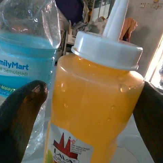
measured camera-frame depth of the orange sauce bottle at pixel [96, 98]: 7 cm.
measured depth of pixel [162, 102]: 7 cm.
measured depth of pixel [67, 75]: 7 cm.
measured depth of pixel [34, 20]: 11 cm.
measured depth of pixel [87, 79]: 7 cm.
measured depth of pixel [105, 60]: 7 cm.
